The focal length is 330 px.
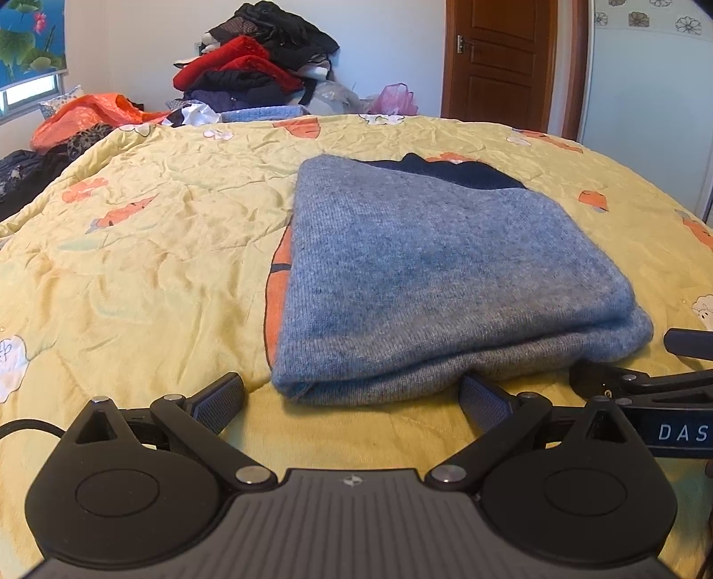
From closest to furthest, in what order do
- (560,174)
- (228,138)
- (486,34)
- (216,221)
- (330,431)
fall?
(330,431), (216,221), (560,174), (228,138), (486,34)

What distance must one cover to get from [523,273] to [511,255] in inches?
0.59

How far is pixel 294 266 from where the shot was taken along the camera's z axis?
0.171 metres

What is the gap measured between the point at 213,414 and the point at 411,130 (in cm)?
61.9

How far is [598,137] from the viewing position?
1.027 meters

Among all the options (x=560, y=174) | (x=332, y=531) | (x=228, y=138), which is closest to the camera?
(x=332, y=531)

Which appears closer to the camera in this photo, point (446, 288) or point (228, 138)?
point (446, 288)

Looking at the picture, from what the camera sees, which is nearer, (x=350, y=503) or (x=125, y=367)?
(x=350, y=503)

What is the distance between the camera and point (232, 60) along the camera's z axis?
4.328 ft

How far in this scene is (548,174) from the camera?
0.423 m

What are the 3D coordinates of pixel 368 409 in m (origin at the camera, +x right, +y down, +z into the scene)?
(0.008, 0.049, 0.145)

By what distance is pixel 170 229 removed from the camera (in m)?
0.272

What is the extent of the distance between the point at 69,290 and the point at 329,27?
248.5 cm

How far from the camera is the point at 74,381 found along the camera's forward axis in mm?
139

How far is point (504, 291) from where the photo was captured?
17.2 centimetres

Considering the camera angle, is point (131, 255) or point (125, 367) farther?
point (131, 255)

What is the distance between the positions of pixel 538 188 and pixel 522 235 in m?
0.227

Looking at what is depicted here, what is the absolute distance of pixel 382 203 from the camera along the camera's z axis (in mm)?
202

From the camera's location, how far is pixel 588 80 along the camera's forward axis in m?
0.955

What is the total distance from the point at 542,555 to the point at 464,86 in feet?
8.804

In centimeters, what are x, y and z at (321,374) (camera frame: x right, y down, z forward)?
(-1.3, 3.1, 13.7)

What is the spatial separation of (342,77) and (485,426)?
252.8cm

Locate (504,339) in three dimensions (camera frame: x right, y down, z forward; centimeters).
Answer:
(7.2, 1.8, 14.5)
